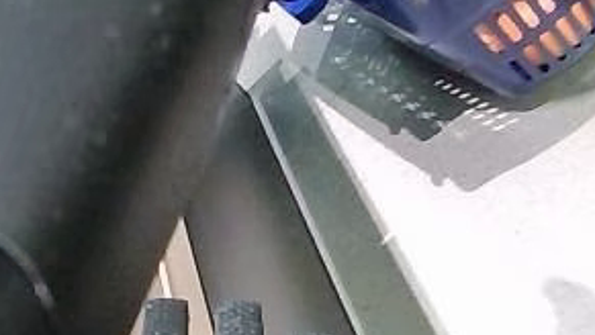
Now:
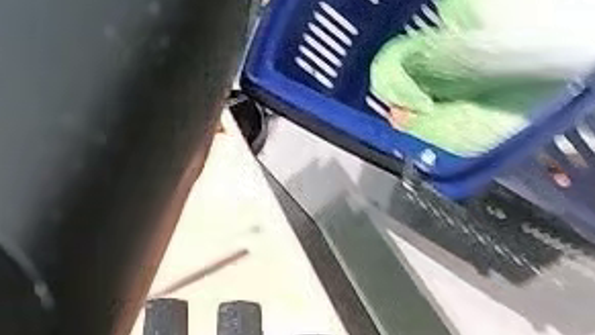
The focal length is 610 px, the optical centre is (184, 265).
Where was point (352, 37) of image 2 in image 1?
out of view
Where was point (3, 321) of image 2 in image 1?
on the gripper
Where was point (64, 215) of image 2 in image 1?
on the gripper
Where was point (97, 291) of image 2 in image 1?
on the gripper
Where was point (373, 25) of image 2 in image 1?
out of view
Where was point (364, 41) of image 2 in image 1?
out of view
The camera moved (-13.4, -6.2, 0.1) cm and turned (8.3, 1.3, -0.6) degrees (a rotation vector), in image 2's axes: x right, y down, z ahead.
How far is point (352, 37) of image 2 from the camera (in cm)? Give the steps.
Same point in image 1: out of view, so can't triangulate
Estimated depth ≈ 78.8 cm
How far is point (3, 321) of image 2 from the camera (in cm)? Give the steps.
Same point in image 1: it moves with the camera, so can't triangulate
Estimated depth ≈ 5.7 cm
